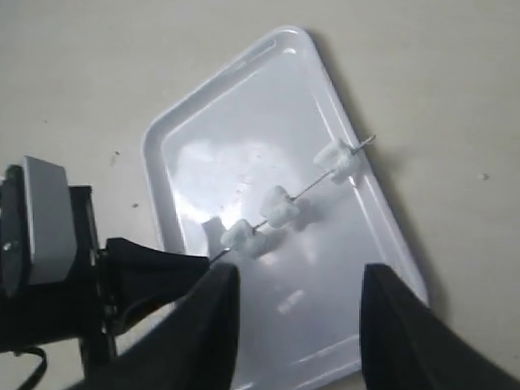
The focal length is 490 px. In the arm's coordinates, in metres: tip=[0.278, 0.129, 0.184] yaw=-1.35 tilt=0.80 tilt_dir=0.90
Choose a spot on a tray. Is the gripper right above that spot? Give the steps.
Tray: pixel (249, 133)
Where the gripper would land: (483, 295)
Error right in the picture ≈ -0.178 m
Error up in the picture ≈ 0.124 m
Picture right, in the arm's axes = (cos(yaw), sin(yaw)) = (cos(-1.35), sin(-1.35)) = (0.219, -0.976)
Picture up, in the arm's axes = (-sin(yaw), cos(yaw)) = (0.976, 0.219)
Move = error right × picture right + error up × picture up = -0.178 × (0.219, -0.976) + 0.124 × (0.976, 0.219) = (0.082, 0.201) m
New position = tip + move = (0.278, 0.129) + (0.082, 0.201) = (0.360, 0.330) m
Length of the move = √(0.082² + 0.201²) = 0.217 m
Lined up (within 0.02 m)? 0.217 ≥ 0.02, so no
